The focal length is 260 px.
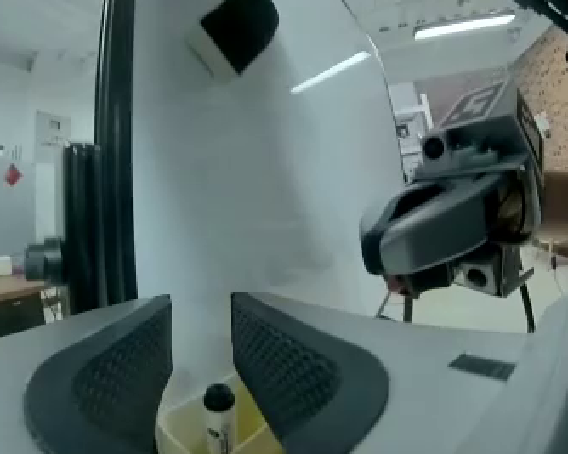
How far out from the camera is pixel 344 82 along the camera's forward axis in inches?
19.49

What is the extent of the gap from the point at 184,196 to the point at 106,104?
0.078 metres

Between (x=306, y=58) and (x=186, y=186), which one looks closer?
(x=186, y=186)

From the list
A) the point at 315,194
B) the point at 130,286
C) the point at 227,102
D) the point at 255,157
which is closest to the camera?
the point at 130,286

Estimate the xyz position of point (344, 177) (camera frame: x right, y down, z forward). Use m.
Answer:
(0.102, -0.079, 0.435)

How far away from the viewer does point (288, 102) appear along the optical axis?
28.1cm

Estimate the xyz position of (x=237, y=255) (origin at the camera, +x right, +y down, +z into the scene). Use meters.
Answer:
(-0.036, 0.024, 0.207)

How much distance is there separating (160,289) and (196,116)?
0.404 ft

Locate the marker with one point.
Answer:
(216, 414)

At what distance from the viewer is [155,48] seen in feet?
0.426

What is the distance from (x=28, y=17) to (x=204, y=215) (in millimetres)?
2996

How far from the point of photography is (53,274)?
9.2 cm

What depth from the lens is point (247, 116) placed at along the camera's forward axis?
21.5 cm

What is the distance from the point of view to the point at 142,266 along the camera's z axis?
0.448ft

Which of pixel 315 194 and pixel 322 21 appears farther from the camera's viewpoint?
pixel 322 21

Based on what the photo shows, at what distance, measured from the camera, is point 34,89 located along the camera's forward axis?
166.3 cm

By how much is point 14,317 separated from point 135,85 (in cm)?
197.0

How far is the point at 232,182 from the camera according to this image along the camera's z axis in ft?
0.657
